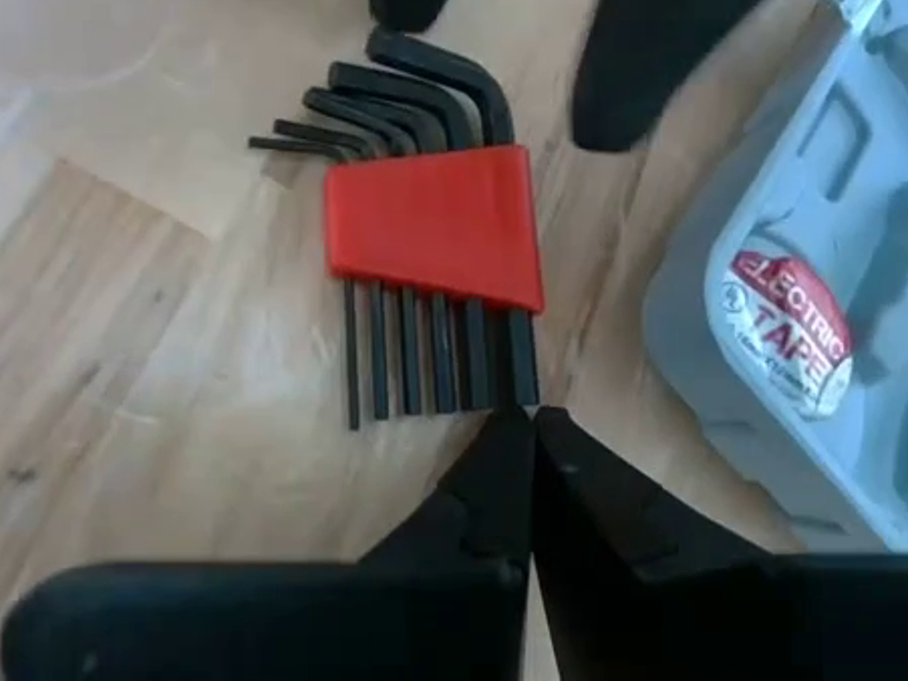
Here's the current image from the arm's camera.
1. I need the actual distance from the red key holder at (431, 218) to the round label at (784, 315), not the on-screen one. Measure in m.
0.067 metres
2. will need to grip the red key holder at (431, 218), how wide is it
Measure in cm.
2.0 centimetres
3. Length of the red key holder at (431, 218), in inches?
1.3 inches
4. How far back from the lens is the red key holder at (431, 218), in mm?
97 millimetres
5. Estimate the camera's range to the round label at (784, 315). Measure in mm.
117 millimetres
